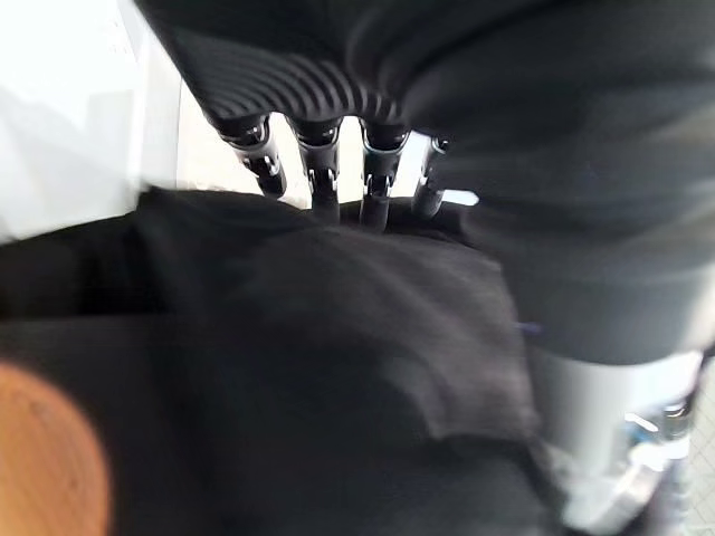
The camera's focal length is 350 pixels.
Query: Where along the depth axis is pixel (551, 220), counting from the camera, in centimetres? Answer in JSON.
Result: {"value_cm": 7.2}
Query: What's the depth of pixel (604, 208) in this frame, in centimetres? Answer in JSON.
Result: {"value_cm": 6.5}
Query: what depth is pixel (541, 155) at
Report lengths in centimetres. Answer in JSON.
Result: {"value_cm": 6.3}
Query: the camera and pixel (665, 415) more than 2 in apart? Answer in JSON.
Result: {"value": true}
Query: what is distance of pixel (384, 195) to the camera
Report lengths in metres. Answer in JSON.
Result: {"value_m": 0.158}
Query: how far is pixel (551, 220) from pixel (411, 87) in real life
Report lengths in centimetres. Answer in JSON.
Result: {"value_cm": 3.9}
